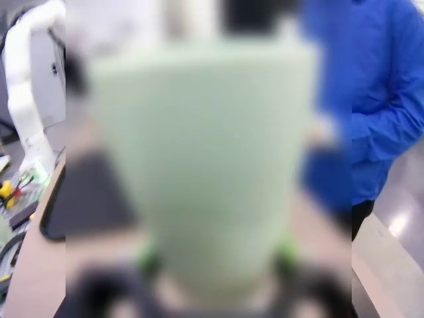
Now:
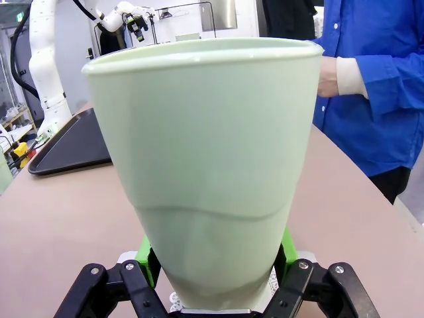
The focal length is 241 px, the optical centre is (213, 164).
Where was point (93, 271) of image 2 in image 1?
out of view
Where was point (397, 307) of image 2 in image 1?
out of view
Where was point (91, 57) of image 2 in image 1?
[55, 70]
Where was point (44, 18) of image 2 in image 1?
[21, 53]
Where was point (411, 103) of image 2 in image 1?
[378, 156]
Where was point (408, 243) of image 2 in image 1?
[371, 284]
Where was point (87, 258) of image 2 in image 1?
out of view
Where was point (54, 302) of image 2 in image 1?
out of view
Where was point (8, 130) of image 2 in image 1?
out of view
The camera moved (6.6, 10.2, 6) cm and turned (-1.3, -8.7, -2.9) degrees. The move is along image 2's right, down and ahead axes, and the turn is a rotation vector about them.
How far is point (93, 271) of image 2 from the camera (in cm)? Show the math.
Same point in image 1: out of view, so can't triangulate
Estimated depth ≈ 8.8 cm
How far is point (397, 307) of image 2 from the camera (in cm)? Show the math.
Same point in image 1: out of view, so can't triangulate
Estimated depth ≈ 12.1 cm
